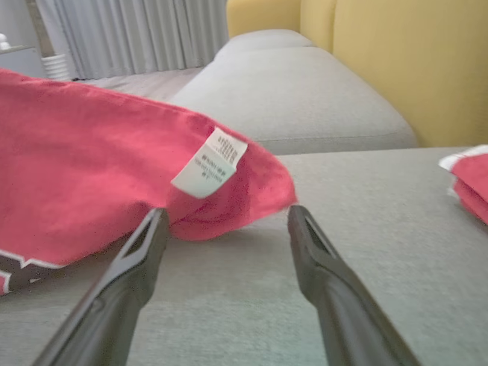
**Quick one: is the care label under 11 mm wide?**
no

**How much does the care label measure along its longest side? Roughly is fine.**
about 47 mm

**From the camera, how far is the care label? Roughly is fine.**
about 183 mm

